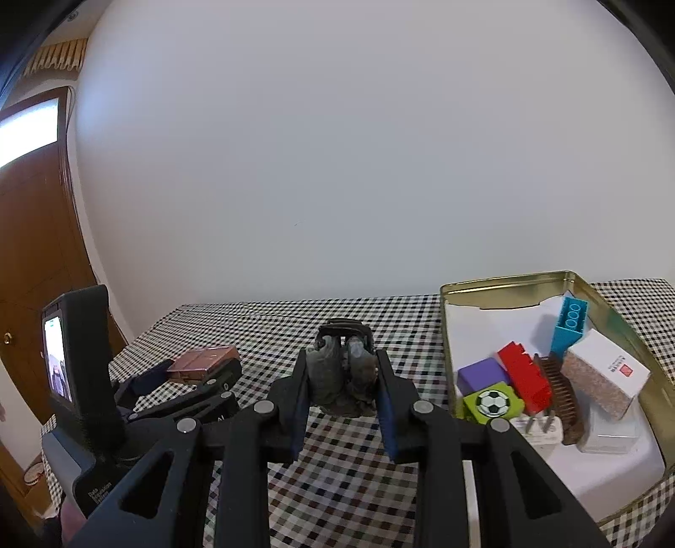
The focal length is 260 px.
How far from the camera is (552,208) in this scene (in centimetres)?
27.3

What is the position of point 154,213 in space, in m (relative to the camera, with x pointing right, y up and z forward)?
(-0.464, 0.181, 0.506)

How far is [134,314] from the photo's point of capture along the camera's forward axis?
2.333 ft

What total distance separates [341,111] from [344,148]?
6.1 centimetres

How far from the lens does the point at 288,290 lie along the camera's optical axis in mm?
482

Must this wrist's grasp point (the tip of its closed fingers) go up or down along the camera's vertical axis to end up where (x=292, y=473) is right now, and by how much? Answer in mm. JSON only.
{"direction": "down", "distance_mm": 101}

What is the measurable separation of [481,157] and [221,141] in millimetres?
434

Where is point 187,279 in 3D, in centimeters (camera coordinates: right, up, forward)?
(-37.4, 1.8, 55.7)

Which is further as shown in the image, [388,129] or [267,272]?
[267,272]

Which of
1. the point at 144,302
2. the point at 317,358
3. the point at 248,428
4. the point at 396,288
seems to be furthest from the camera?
the point at 144,302

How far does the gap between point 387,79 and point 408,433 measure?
405 mm

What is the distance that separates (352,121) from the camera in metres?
0.33

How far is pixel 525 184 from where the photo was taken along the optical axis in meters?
0.28

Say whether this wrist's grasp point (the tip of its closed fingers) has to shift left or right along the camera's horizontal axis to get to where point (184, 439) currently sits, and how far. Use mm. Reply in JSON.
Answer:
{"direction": "left", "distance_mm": 47}

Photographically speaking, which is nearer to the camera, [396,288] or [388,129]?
[388,129]

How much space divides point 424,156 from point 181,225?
0.51 metres

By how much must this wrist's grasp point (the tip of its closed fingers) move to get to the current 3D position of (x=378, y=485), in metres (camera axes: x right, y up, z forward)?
(0.023, -0.094, 0.004)

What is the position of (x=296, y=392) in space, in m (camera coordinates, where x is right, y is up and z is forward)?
(-0.016, -0.037, 0.086)

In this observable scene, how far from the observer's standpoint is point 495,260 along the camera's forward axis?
13.52 inches

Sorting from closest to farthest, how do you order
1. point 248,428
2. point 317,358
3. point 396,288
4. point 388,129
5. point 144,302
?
point 248,428
point 317,358
point 388,129
point 396,288
point 144,302

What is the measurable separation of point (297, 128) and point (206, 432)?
420mm

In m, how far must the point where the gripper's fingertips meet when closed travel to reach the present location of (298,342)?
0.22

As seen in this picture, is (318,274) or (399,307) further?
(318,274)

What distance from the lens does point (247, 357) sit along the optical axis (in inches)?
12.86

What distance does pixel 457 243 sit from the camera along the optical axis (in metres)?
0.36

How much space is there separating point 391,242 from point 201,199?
0.38 m

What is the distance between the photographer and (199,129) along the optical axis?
0.39 metres
